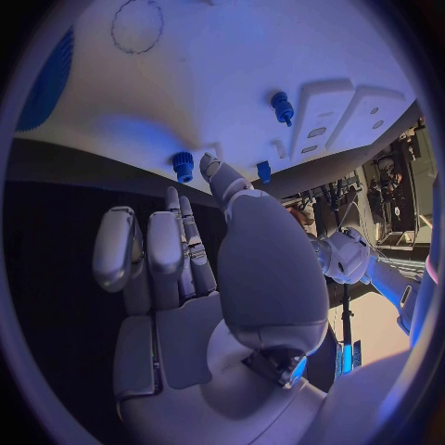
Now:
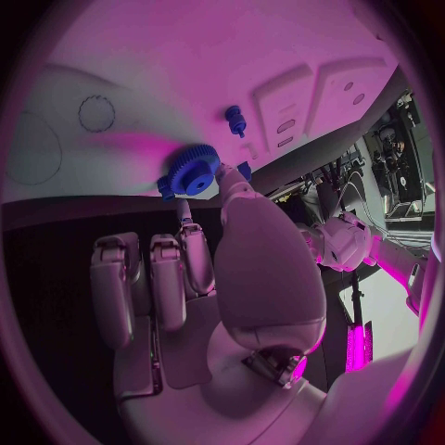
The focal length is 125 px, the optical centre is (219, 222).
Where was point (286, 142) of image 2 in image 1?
[310, 150]
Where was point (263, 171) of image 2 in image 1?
[277, 176]
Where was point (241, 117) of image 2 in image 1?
[290, 105]
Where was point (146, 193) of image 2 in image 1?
[157, 169]
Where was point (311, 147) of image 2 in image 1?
[324, 163]
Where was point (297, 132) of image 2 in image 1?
[322, 142]
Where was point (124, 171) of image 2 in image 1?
[141, 128]
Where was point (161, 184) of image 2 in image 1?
[179, 160]
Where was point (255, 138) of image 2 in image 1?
[285, 137]
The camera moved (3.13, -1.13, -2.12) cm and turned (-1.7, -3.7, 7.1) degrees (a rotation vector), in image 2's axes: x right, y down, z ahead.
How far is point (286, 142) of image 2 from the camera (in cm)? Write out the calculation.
Match in image 1: (310, 150)
Lens distortion: too large to triangulate
Estimated depth: about 15.5 cm
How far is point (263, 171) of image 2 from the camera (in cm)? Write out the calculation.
Match in image 1: (277, 176)
Lens distortion: too large to triangulate
Estimated depth: about 26.9 cm
